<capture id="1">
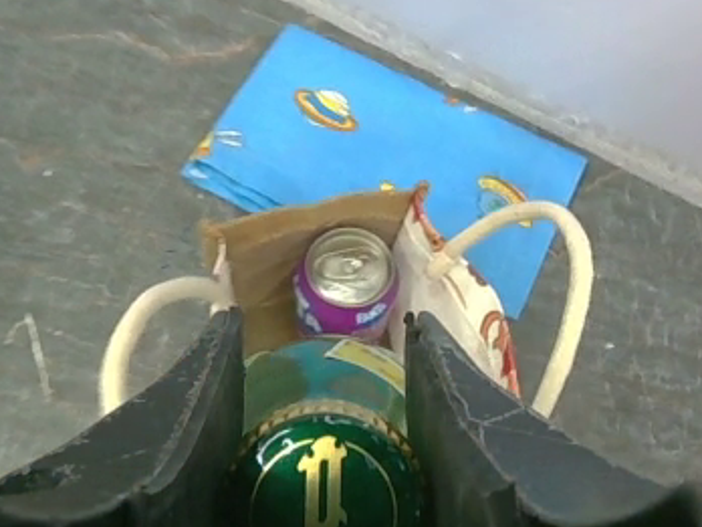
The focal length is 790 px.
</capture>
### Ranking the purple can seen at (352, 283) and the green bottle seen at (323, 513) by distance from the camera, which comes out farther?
purple can

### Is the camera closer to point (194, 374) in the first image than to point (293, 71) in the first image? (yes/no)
yes

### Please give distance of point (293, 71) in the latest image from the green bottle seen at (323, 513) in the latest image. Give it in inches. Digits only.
24.0

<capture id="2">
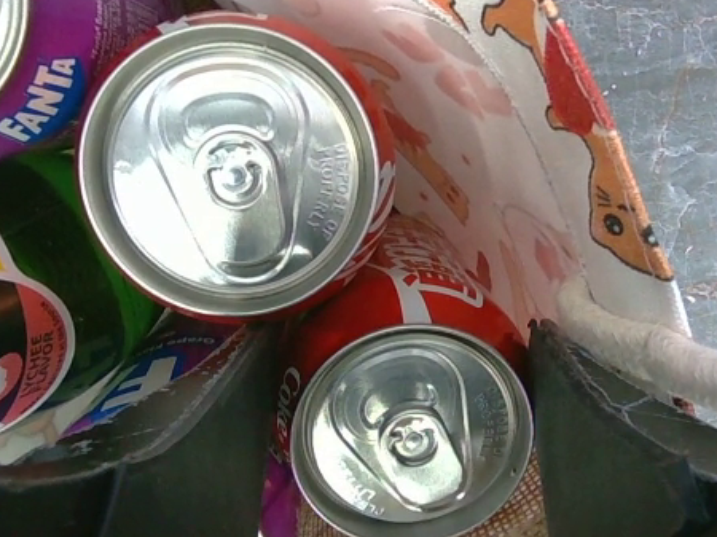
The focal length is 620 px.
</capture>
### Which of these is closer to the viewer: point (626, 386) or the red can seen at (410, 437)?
point (626, 386)

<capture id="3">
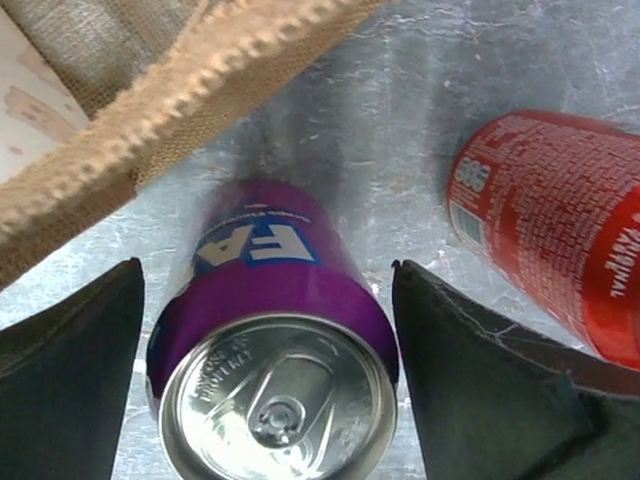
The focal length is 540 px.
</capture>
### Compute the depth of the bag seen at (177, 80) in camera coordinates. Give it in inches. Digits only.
2.7

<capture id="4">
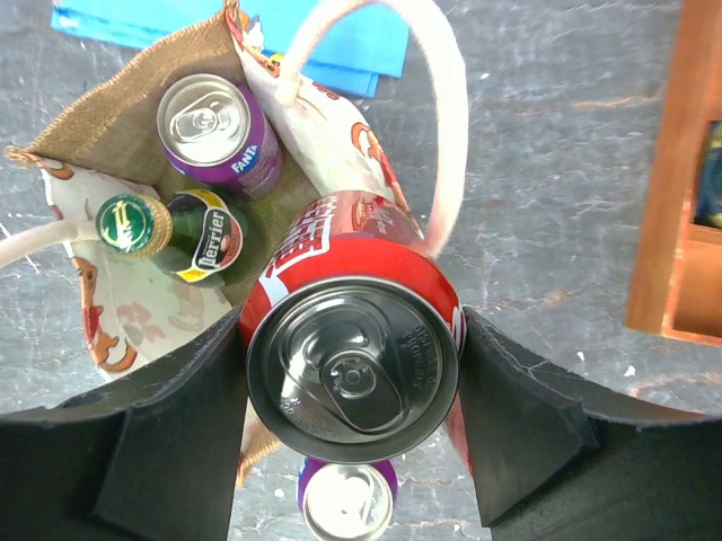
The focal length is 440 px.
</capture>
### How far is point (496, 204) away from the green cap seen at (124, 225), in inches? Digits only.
11.6

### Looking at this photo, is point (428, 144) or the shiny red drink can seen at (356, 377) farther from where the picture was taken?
point (428, 144)

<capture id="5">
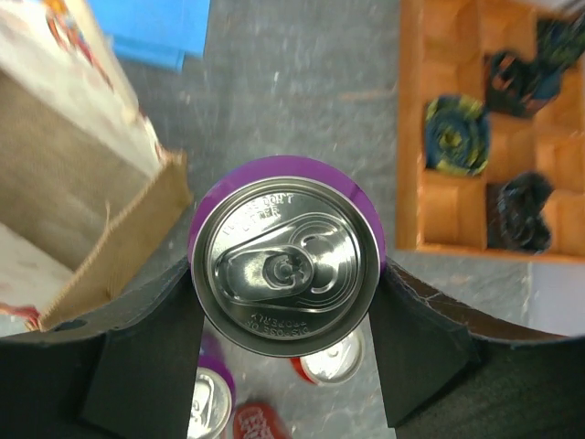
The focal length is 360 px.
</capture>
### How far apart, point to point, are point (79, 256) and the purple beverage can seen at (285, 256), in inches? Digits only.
11.8

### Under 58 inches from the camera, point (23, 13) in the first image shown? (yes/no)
yes

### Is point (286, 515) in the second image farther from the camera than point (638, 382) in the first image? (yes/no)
no

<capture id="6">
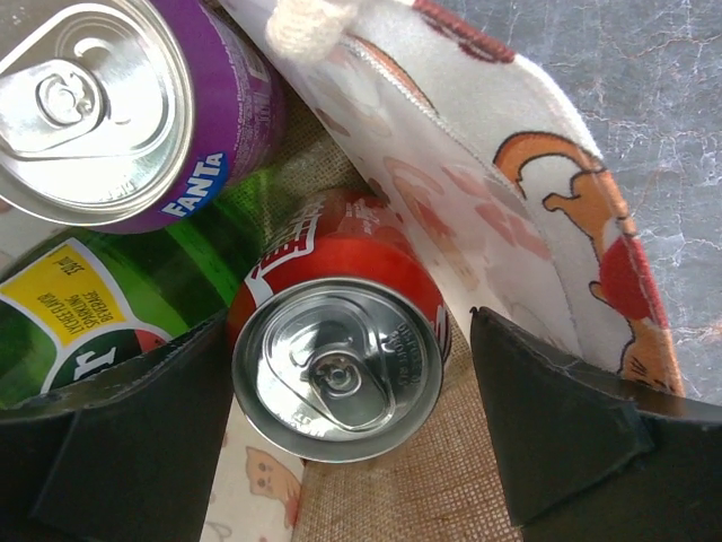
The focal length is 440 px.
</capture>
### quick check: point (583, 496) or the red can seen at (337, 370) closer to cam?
point (583, 496)

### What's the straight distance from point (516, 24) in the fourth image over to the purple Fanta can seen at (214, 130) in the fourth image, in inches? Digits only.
11.1

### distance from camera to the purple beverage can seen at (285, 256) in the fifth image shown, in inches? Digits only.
4.6

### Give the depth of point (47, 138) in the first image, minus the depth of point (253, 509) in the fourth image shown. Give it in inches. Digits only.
10.4

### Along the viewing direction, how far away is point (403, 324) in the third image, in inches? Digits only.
5.6

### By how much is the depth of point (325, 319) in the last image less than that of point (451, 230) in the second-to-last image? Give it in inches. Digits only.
13.6

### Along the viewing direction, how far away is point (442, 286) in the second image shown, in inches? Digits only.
5.4

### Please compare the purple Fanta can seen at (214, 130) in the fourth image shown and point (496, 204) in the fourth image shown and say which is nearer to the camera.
purple Fanta can seen at (214, 130) in the fourth image shown

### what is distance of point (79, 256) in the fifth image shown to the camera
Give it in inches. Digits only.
13.3

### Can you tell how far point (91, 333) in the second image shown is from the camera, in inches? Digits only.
5.6

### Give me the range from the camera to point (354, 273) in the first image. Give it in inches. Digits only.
18.9

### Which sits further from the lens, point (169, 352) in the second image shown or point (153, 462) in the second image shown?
point (169, 352) in the second image shown

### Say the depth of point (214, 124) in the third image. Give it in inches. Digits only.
8.0

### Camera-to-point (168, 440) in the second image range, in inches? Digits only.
3.2

